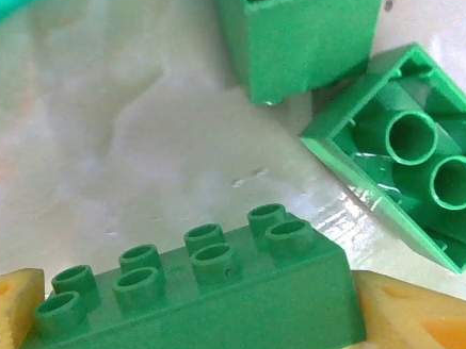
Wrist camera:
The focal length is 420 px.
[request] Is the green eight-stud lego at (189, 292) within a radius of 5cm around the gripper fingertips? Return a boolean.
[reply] true
